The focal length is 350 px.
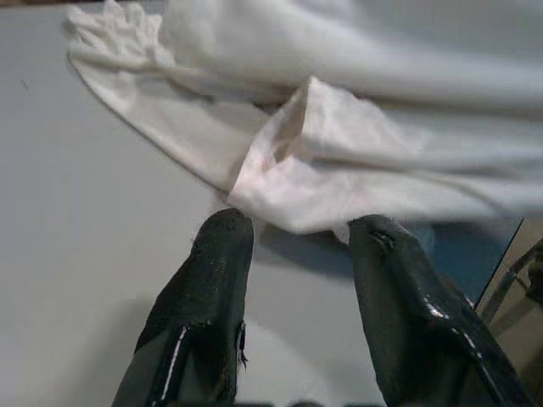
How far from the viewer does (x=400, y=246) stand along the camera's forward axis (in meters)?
0.074

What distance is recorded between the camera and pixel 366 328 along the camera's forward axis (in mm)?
85

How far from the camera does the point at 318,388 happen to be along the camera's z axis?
142 mm

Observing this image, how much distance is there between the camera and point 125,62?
1.094 ft

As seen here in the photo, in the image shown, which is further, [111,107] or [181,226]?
[111,107]

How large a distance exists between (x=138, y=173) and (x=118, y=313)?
3.92 inches

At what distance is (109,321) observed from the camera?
0.153 meters

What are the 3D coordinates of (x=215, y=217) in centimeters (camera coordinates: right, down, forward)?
(-1.5, 0.3, 8.9)

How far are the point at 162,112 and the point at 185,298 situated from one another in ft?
0.840

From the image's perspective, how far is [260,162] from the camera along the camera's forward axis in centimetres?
19.5

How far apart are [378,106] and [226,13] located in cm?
13.5

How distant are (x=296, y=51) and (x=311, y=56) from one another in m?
0.013

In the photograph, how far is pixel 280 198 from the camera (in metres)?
0.178

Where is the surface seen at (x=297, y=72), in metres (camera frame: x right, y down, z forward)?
(0.016, -0.091, 0.232)

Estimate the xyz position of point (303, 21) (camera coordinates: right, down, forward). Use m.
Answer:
(0.020, -0.125, 0.230)

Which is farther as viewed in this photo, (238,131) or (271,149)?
(238,131)

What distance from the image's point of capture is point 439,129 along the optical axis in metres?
0.189

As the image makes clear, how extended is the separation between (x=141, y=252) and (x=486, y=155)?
184 mm

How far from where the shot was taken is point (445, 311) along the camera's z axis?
60mm

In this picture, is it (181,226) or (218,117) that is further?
(218,117)

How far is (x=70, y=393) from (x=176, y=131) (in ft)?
0.630
